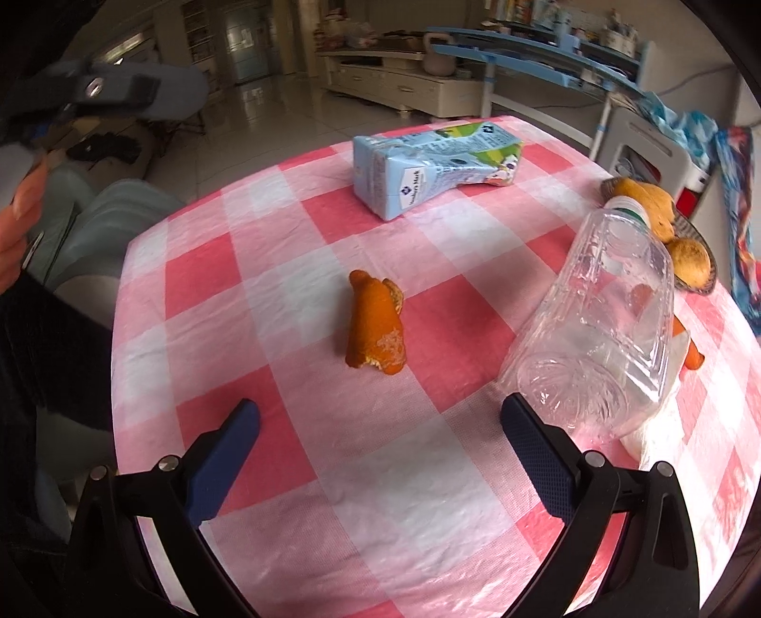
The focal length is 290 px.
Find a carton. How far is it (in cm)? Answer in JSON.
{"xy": [428, 166], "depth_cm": 14.0}
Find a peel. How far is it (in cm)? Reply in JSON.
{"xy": [376, 328], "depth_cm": 11.2}
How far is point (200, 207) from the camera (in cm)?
19.7
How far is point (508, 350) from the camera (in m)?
0.124
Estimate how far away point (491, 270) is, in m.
0.151
